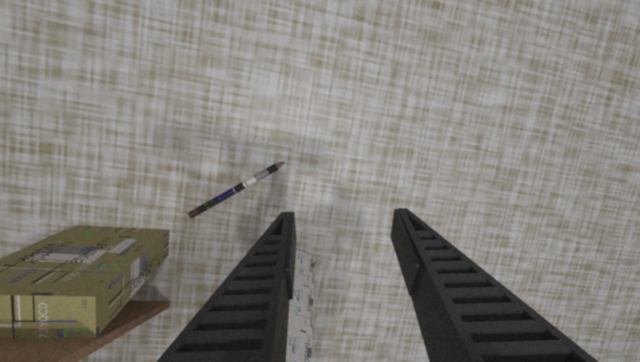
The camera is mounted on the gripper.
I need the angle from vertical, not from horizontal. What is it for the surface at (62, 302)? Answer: 90 deg
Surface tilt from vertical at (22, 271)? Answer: 0 deg
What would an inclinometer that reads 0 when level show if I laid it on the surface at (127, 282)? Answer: 90 deg
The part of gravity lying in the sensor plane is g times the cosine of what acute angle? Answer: 78 deg
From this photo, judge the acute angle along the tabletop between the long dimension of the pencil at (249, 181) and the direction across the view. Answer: 29 deg
